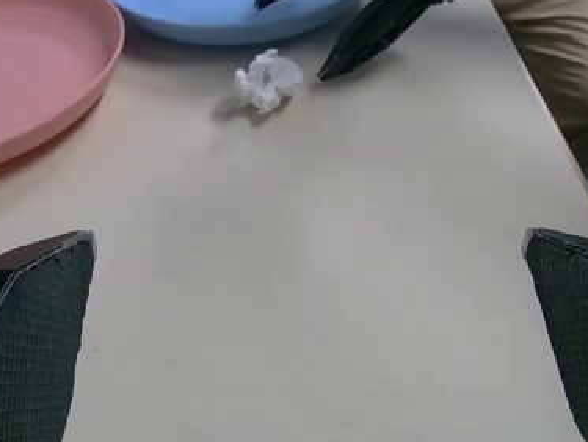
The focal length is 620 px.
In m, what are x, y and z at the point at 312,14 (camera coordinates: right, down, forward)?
(0.011, -0.123, 0.364)

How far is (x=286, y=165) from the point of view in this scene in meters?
0.301

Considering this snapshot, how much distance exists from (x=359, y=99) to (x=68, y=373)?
275 millimetres

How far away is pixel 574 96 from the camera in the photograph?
0.866 meters

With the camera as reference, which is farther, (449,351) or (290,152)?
(290,152)

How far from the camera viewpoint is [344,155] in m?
0.305

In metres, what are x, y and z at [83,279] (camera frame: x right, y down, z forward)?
(-0.033, 0.009, 0.095)

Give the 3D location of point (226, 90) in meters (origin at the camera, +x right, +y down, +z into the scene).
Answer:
(-0.038, -0.074, 0.346)

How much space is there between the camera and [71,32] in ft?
1.247

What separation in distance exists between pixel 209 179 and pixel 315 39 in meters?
0.136

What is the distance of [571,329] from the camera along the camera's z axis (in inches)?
3.63

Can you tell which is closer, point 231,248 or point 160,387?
point 160,387

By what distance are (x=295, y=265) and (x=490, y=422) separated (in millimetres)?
92

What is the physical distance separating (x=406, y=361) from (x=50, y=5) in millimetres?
325

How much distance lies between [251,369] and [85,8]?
276 mm

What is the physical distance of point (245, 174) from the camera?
29.6 cm

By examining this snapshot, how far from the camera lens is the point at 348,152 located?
0.307m

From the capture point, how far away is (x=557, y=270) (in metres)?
0.096

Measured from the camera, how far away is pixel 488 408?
21.1 cm

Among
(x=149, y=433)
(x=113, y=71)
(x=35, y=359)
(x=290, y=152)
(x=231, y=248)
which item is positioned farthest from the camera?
(x=113, y=71)

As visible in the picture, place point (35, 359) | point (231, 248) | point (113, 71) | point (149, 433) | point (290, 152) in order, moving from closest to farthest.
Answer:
point (35, 359), point (149, 433), point (231, 248), point (290, 152), point (113, 71)

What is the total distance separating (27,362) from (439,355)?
0.580 feet
